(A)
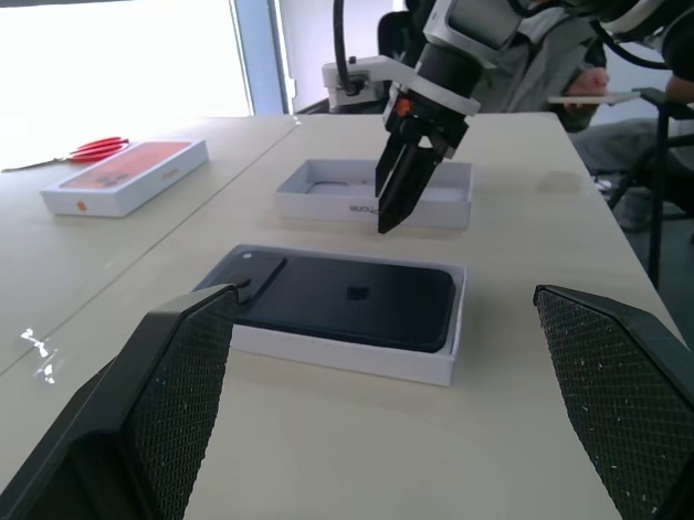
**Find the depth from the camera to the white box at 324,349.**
23.1 centimetres.

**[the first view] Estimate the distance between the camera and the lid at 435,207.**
36.0 centimetres.

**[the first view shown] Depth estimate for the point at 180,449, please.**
7.0 centimetres.

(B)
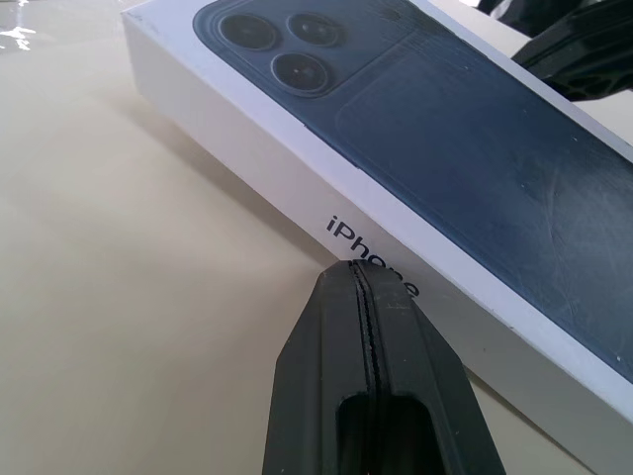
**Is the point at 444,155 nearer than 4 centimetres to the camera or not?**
No.

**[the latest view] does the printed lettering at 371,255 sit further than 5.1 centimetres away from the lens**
Yes.

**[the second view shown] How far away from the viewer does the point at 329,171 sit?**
8.7 centimetres.

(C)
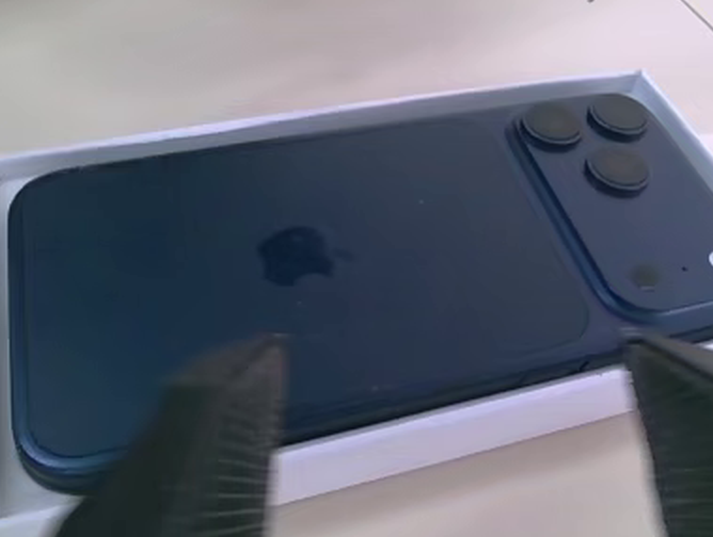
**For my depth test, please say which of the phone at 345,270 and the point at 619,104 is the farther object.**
The point at 619,104.

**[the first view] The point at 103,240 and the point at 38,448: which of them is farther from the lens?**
The point at 103,240.

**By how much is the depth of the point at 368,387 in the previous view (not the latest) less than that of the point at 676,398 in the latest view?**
2.5 centimetres.

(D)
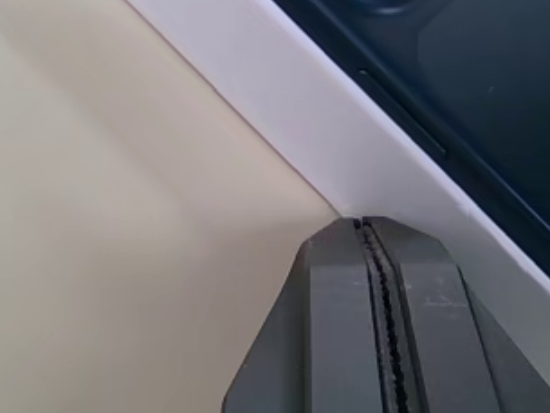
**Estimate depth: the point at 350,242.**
8.5 centimetres.

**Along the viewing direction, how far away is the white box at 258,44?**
9.4 centimetres.

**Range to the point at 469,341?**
6.7 centimetres.

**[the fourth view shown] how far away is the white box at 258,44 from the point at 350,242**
2.9 centimetres.

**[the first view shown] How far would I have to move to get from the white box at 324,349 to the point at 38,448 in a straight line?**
17.9 centimetres.

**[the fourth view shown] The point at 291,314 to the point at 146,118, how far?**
3.9 centimetres.

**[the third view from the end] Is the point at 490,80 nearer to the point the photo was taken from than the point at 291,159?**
No.

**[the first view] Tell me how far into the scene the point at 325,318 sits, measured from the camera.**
24.1 centimetres.

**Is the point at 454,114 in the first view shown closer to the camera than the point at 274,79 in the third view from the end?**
No.

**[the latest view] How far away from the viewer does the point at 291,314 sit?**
7.3 centimetres.

